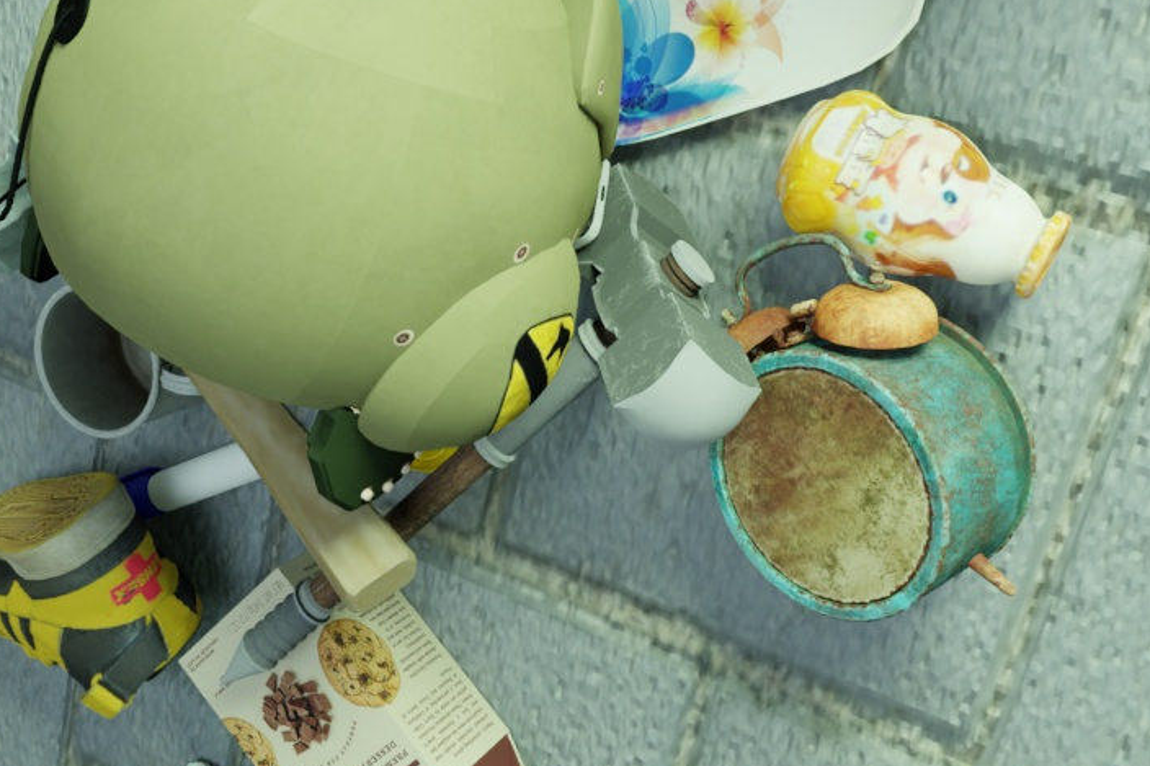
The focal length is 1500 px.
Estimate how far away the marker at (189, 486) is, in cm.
83.6
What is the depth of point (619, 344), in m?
0.66
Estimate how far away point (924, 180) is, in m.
0.56
